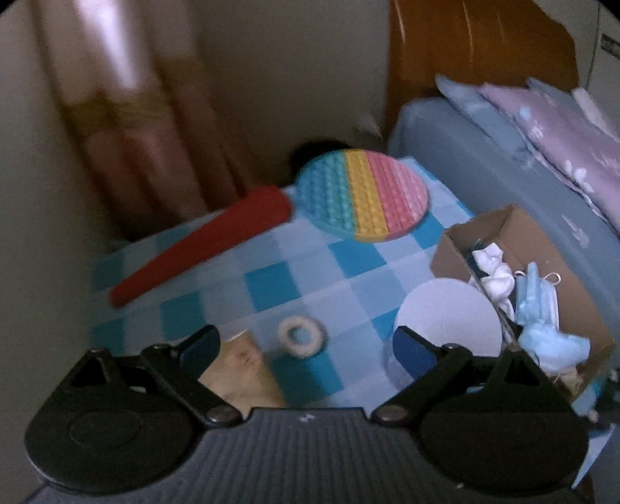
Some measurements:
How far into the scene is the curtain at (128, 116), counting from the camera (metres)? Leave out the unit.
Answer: 0.296
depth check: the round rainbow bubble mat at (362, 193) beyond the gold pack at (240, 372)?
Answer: yes
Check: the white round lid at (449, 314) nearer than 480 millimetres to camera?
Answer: yes
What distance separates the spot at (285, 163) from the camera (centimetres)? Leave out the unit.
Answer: 113.7
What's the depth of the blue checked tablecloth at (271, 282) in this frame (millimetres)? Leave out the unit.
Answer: 326
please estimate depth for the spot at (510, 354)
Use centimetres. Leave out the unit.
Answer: 7.8
